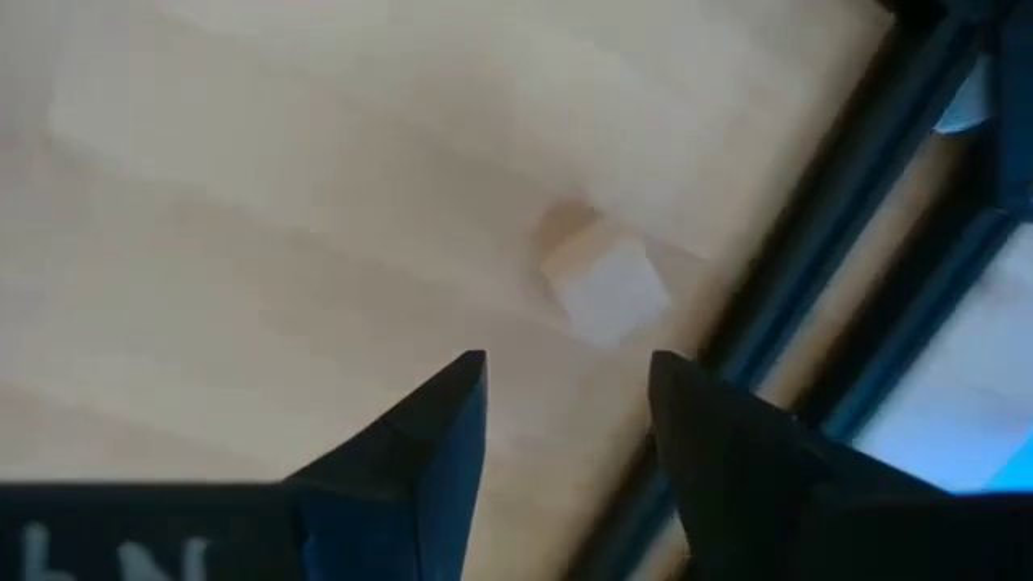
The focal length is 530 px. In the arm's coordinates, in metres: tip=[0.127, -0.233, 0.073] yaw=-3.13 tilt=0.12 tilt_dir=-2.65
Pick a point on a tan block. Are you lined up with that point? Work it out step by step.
Tan block: pixel (602, 283)
Going straight down, the gripper lands at: (524, 277)
Offset right in the picture ≈ 0.023 m
Offset up in the picture ≈ 0.004 m
Picture right, in the arm's axes = (cos(yaw), sin(yaw)) = (cos(-3.13), sin(-3.13)) = (-1.000, -0.012)
Picture up, in the arm's axes = (-sin(yaw), cos(yaw)) = (0.012, -1.000)
Move = offset right · picture right + offset up · picture up = 0.023 · (-1.000, -0.012) + 0.004 · (0.012, -1.000) = (-0.023, -0.004) m
Target = tip + move = (0.127, -0.233) + (-0.023, -0.004) = (0.104, -0.237) m
Distance to move = √((-0.023)² + (-0.004)²) = 0.023 m
Lined up (within 0.02 m)? 0.023 ≥ 0.02, so no
